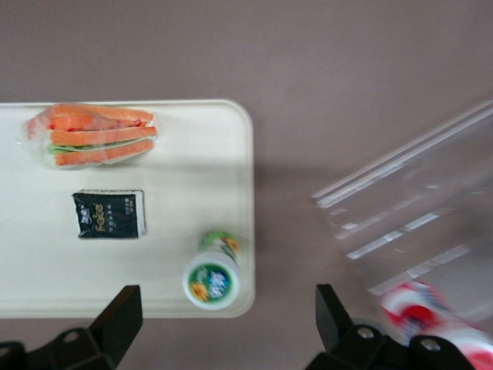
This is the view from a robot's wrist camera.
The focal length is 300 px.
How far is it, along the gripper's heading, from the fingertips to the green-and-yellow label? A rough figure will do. Around 13 cm to go.
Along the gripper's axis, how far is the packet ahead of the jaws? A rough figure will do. About 18 cm, forward only.
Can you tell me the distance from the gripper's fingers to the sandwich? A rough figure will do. I'd put it at 20 cm.
